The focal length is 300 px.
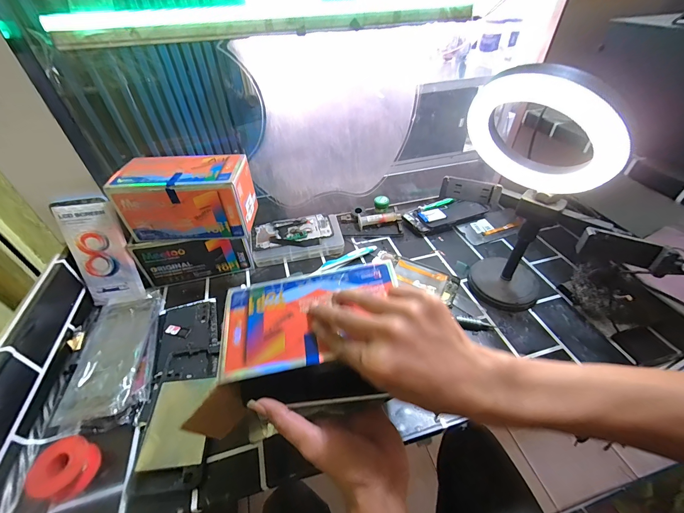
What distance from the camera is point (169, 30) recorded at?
1.261 ft

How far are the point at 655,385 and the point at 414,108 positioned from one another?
50.2cm

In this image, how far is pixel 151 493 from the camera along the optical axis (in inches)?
12.28

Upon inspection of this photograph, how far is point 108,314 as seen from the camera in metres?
0.447

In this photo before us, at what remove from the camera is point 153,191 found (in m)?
0.407

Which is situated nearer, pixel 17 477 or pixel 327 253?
pixel 17 477

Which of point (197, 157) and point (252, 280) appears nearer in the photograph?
point (197, 157)

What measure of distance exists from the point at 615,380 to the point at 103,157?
2.087 feet

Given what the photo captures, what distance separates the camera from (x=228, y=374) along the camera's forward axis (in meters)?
0.263

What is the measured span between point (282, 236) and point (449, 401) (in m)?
0.437

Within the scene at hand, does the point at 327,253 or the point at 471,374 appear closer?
the point at 471,374

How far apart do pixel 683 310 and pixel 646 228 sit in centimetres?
16.2

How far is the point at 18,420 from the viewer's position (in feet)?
1.116

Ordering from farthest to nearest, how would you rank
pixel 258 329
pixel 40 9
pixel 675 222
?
pixel 675 222
pixel 40 9
pixel 258 329

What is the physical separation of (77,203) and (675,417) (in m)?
0.690

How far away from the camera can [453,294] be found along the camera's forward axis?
0.487 m

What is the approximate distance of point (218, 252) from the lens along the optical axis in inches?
20.10

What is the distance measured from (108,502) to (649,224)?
860 millimetres

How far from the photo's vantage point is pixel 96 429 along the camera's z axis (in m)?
0.357

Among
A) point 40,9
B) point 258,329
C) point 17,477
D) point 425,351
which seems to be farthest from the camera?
point 40,9

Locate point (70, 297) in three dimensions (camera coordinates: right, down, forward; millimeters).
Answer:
(-408, 62, 450)

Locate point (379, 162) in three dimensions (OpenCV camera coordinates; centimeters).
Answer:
(7.5, -18.8, 59.5)

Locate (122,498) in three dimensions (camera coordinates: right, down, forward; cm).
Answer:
(-22.5, 24.8, 30.7)
